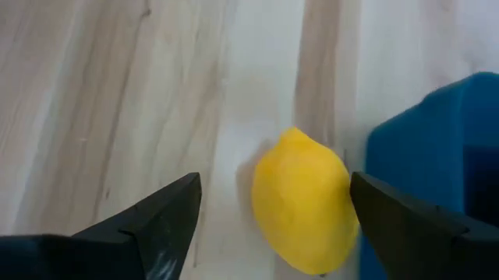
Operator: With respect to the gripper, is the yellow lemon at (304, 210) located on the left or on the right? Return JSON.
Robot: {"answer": "right"}
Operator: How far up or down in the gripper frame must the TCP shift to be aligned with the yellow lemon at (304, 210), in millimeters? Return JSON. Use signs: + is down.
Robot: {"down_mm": 9}
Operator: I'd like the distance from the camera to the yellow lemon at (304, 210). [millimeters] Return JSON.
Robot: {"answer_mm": 108}
